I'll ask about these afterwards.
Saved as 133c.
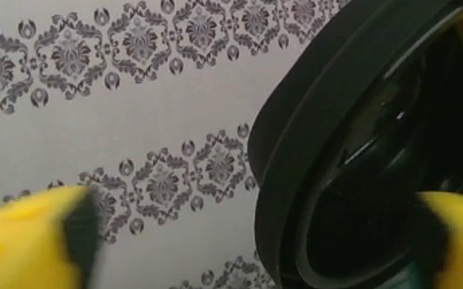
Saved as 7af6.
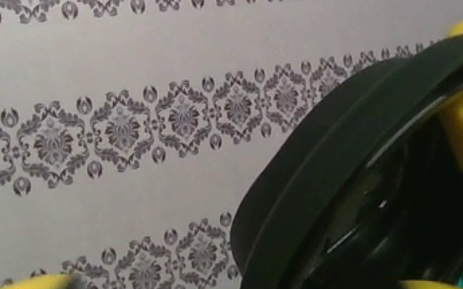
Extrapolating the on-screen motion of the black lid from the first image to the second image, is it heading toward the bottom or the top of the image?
The bottom.
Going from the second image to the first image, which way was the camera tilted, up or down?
Down.
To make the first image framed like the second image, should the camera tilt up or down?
Up.
